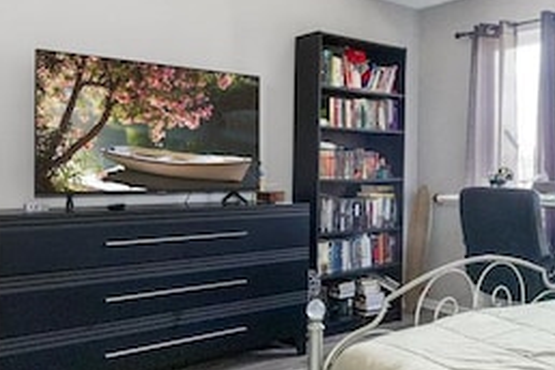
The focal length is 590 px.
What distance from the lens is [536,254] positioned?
9.05 ft

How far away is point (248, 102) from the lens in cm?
368

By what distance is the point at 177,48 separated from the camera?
3597 mm

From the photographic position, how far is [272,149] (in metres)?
3.98

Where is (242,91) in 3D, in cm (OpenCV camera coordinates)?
(-19, -57, 365)

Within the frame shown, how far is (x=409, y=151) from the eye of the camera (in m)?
4.66

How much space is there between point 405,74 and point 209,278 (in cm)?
217

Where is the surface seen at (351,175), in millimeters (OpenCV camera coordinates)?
(534, -73, 4077)

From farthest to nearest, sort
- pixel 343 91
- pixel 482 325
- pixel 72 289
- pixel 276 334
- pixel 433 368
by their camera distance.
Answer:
pixel 343 91
pixel 276 334
pixel 72 289
pixel 482 325
pixel 433 368

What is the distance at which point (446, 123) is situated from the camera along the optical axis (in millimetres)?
4419

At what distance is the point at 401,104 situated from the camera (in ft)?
14.0

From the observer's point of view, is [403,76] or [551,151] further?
[403,76]

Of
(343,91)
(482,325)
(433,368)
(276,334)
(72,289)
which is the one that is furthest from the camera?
(343,91)

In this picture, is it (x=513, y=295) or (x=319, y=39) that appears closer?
(x=513, y=295)

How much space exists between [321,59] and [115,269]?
182cm

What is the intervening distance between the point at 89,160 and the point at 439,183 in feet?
8.28

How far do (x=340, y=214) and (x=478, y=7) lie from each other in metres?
1.86

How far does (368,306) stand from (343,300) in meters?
0.18

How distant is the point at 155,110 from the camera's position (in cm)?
338

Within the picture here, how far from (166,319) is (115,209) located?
0.59 metres

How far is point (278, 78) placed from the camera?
397cm

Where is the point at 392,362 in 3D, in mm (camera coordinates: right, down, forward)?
(286, 427, 1428)

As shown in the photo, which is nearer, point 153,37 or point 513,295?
point 513,295
